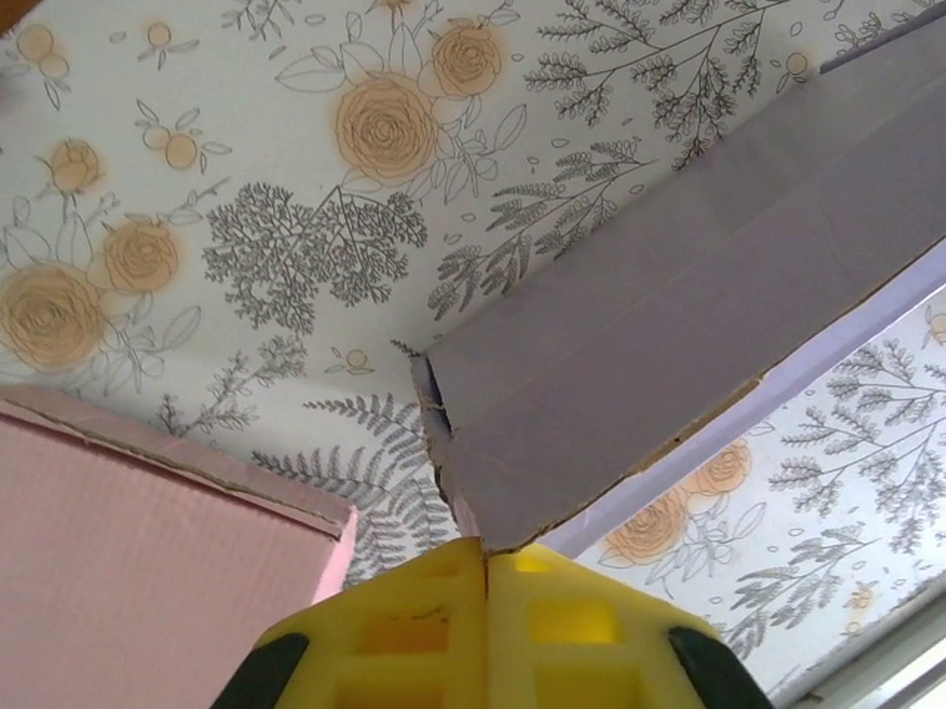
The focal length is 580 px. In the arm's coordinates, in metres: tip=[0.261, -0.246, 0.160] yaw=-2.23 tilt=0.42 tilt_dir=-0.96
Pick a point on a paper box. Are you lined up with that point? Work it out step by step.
Paper box: at (152, 550)
Where the gripper would land: (441, 420)
Offset right in the image ≈ -0.103 m
Offset up in the image ≈ -0.037 m
Image right, in the arm's axes = (cos(yaw), sin(yaw)) = (cos(-2.23), sin(-2.23)) = (-0.612, -0.790)
Image up, in the arm's axes = (-sin(yaw), cos(yaw)) = (0.790, -0.612)
Move = offset right × image right + offset up × image up = -0.103 × (-0.612, -0.790) + (-0.037) × (0.790, -0.612) = (0.034, 0.104) m
New position = tip + move = (0.261, -0.246) + (0.034, 0.104) = (0.295, -0.142) m
Length of the move = √(0.034² + 0.104²) = 0.109 m
Lined up (within 0.02 m)? 0.109 ≥ 0.02, so no
